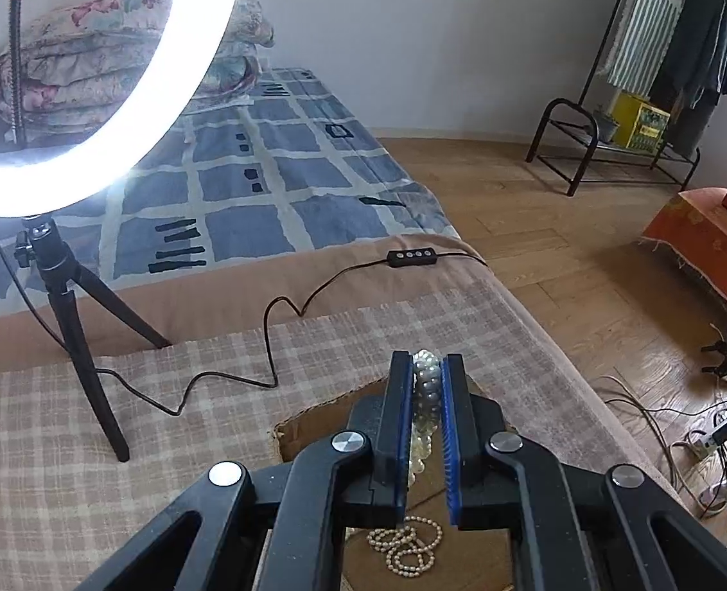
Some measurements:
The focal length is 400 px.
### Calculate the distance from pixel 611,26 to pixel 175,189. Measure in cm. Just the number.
174.4

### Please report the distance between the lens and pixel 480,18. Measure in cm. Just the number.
133.9

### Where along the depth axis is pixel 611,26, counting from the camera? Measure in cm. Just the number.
114.4

